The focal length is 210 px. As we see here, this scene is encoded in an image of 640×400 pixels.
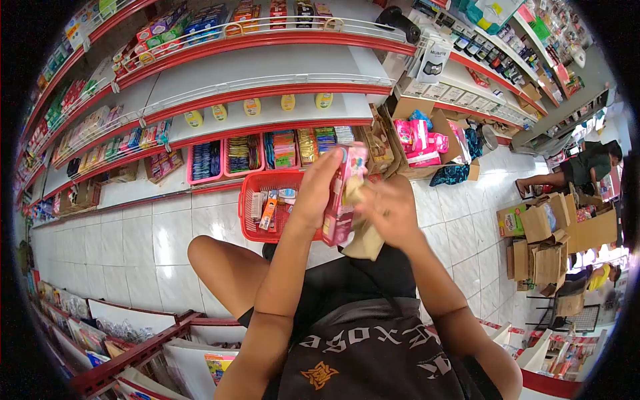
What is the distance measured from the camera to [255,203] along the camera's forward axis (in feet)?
2.979

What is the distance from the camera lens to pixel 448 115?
121.7cm

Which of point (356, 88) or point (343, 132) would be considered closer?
point (356, 88)

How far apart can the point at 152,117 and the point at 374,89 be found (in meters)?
0.835

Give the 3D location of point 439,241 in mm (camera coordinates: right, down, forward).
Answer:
(744, 261, 1158)

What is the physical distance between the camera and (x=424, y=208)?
119.1cm

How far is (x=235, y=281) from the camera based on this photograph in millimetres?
421

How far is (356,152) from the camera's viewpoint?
0.877 ft

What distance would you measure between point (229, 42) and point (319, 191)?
45.0 cm

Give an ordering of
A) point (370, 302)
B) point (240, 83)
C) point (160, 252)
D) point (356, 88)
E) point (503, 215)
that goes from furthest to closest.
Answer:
point (503, 215), point (160, 252), point (356, 88), point (240, 83), point (370, 302)

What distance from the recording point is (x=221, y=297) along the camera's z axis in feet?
1.335

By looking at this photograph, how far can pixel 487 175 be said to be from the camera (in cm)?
144.8

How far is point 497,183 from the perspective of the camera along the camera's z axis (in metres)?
1.450

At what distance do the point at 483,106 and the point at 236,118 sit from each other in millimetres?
1528

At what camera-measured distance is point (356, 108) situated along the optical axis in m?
0.809

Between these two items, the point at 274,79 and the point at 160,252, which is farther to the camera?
the point at 160,252

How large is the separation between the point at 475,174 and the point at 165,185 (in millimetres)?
1913

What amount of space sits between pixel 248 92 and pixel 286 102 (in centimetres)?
16.6

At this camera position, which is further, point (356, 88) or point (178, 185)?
point (178, 185)

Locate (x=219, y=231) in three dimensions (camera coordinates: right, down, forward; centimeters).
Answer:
(-53.3, 15.2, 93.3)

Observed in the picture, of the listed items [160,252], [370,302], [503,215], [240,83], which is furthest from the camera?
[503,215]

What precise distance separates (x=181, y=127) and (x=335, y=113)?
25.65 inches

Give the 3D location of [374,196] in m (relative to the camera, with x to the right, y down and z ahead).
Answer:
(0.068, -0.007, 0.274)
